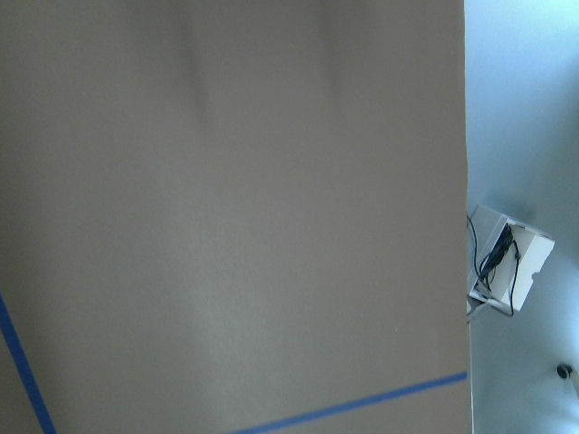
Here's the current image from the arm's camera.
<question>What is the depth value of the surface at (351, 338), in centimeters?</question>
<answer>Somewhere near 40.2 cm.</answer>
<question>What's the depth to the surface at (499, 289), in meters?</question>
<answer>1.395 m, roughly.</answer>
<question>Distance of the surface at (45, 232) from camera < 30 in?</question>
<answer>Yes.</answer>
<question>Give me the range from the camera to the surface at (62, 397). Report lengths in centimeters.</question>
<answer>Its depth is about 36.5 cm.</answer>
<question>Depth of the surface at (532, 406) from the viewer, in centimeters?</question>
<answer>Depth: 159.7 cm.</answer>
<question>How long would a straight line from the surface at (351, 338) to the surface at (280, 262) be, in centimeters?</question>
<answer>Somewhere around 10.8 cm.</answer>
